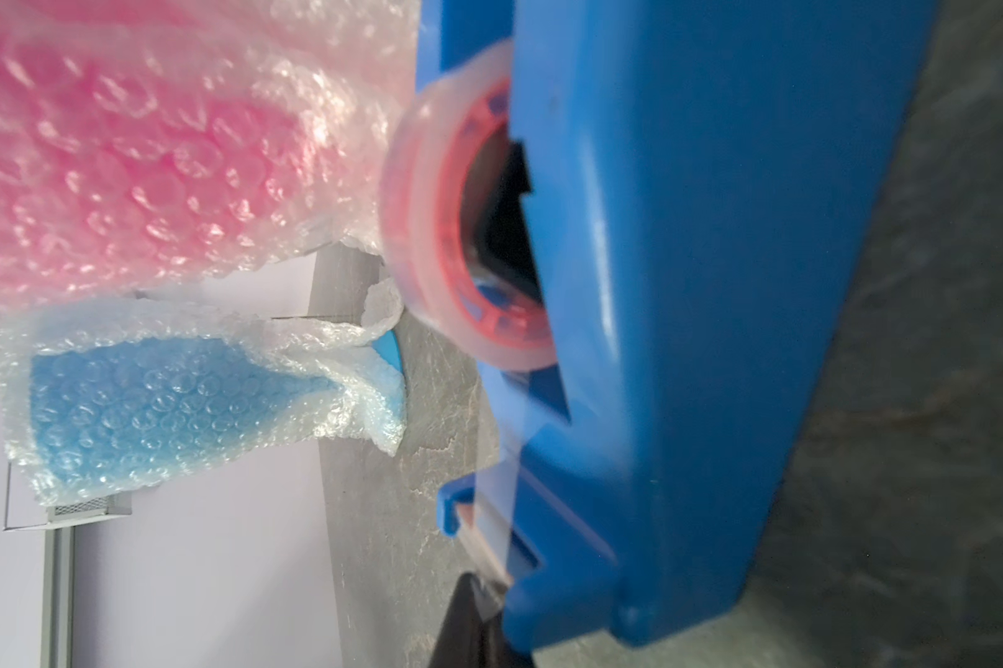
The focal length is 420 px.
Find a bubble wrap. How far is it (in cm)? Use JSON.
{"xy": [145, 389], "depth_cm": 19.4}
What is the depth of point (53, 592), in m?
0.61
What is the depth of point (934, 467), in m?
0.06
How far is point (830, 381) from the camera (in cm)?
6.4
